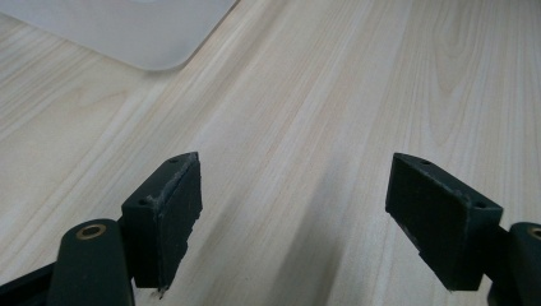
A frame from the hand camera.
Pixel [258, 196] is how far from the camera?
13.0 centimetres

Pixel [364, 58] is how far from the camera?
18.4 centimetres

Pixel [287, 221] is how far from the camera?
12.6 centimetres

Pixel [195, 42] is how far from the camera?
16.6 centimetres

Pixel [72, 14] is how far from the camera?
17.2 centimetres

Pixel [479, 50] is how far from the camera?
20.2 centimetres

